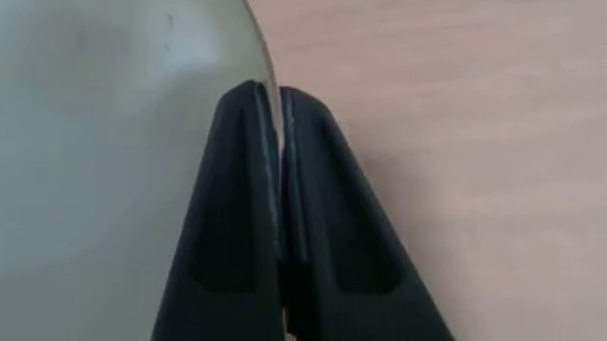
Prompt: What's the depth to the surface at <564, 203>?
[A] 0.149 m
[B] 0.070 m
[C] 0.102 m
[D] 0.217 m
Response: [A]

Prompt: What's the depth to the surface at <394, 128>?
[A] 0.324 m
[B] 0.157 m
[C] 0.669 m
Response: [B]

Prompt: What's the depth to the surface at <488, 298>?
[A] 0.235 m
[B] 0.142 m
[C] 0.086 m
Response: [B]

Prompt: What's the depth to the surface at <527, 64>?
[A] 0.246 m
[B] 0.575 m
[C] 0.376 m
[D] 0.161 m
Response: [D]

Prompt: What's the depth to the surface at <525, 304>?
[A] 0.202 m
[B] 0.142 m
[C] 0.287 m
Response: [B]

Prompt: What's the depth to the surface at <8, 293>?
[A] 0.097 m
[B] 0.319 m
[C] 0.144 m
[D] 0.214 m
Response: [C]

